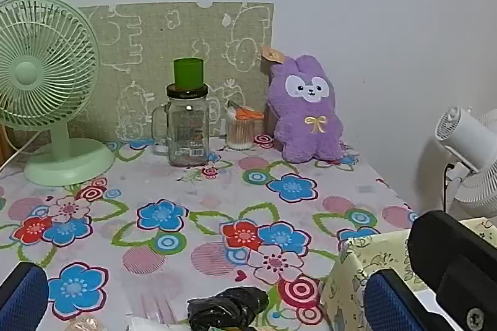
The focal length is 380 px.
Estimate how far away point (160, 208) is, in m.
0.56
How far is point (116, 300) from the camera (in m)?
0.39
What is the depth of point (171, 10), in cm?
70.4
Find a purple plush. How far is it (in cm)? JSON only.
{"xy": [305, 108], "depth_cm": 68.7}
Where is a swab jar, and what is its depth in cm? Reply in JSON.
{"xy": [240, 130], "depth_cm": 73.7}
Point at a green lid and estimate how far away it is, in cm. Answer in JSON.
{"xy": [187, 73], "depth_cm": 62.9}
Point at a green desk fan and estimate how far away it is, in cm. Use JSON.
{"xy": [33, 83], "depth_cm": 50.3}
